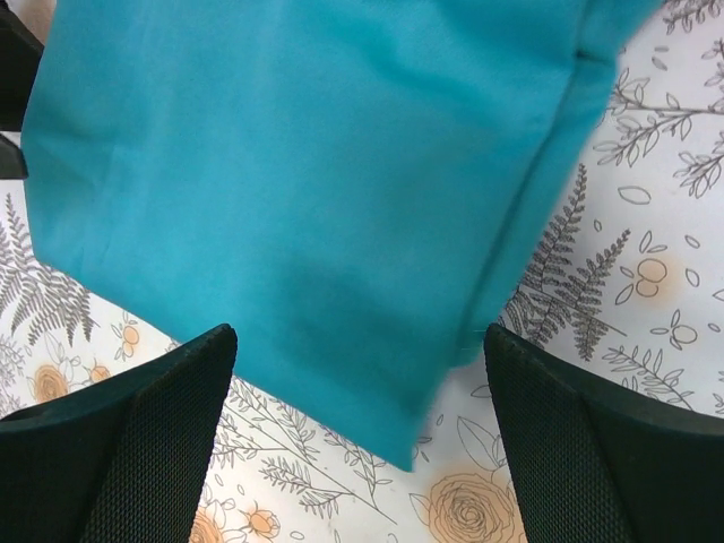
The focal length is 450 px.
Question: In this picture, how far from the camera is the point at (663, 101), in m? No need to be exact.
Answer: 0.15 m

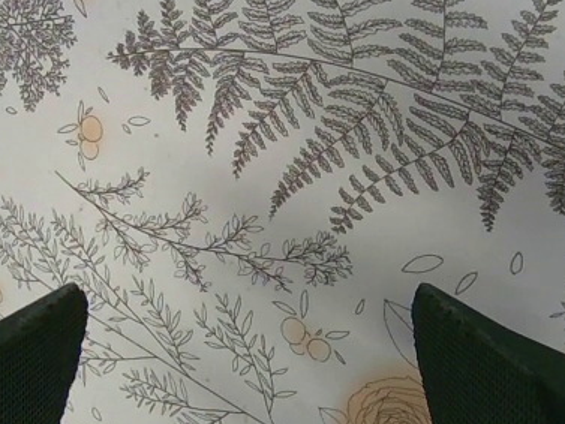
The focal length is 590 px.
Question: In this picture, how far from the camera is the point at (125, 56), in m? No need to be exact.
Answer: 0.21 m

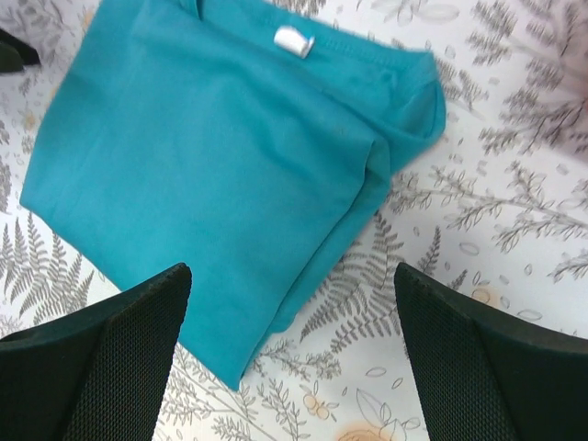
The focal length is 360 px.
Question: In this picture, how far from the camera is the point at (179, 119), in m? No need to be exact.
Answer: 0.24 m

